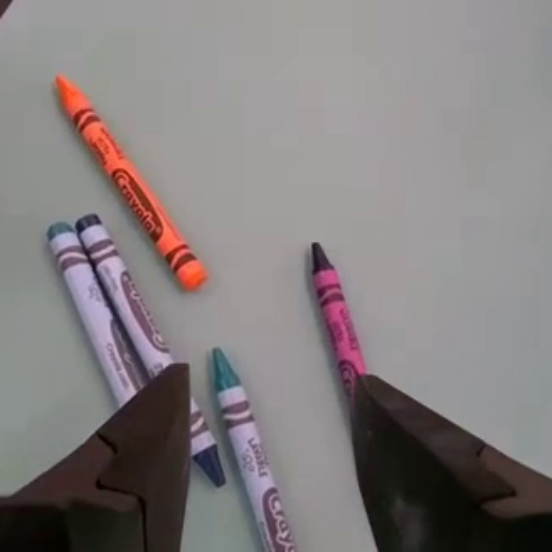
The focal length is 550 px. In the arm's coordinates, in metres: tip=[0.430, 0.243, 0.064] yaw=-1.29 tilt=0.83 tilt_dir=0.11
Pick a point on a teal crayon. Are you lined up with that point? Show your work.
Teal crayon: at (251, 455)
Where the gripper would land, going straight down: (221, 453)
Offset right in the image ≈ 0.008 m
Offset up in the image ≈ 0.000 m
Image right, in the arm's axes = (cos(yaw), sin(yaw)) = (cos(-1.29), sin(-1.29)) = (0.277, -0.961)
Image up, in the arm's axes = (-sin(yaw), cos(yaw)) = (0.961, 0.277)
Move = offset right * image right + offset up * image up = 0.008 * (0.277, -0.961) + 0.000 * (0.961, 0.277) = (0.002, -0.008) m
Target = tip + move = (0.430, 0.243) + (0.002, -0.008) = (0.432, 0.235) m
Length of the move = sqrt(0.002^2 + (-0.008)^2) = 0.008 m
Lined up (within 0.02 m)? 0.008 < 0.02, so yes
